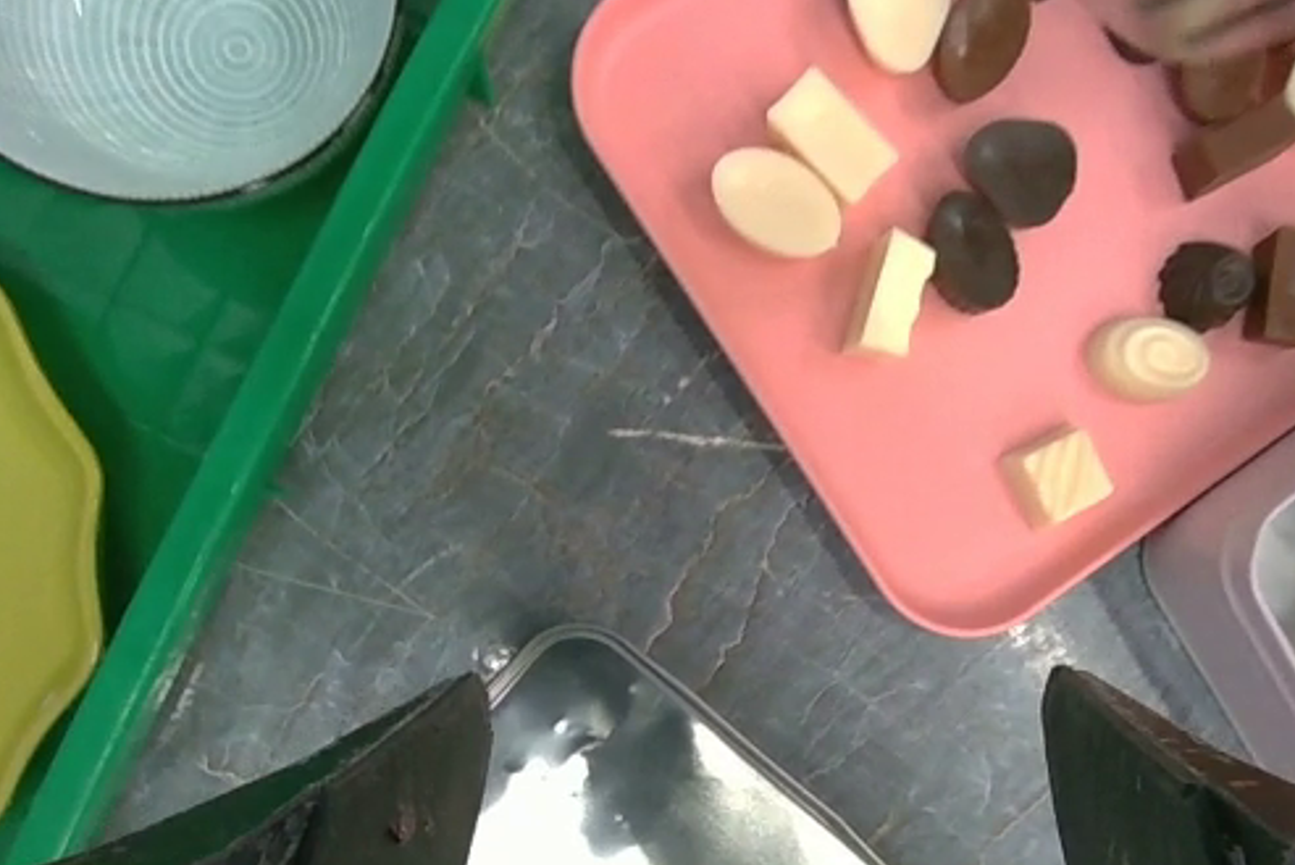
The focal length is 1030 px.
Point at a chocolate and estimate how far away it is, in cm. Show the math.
Pixel: (1015, 161)
Edge pixels: (985, 126), (1063, 204)
Apparent size = sqrt((1063 - 985)^2 + (204 - 126)^2) = 110 px
Real size: about 3.3 cm
Depth = focal length * real size / apparent size = 1030 * 3.3 / 110 = 30.9 cm
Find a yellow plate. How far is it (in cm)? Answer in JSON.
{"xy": [11, 477], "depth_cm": 27.2}
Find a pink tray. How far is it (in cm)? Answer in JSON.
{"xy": [689, 51], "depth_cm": 30.4}
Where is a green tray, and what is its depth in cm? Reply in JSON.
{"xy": [187, 327], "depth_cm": 28.6}
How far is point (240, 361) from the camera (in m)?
0.288
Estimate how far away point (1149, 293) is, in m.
0.330
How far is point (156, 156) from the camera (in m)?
0.258
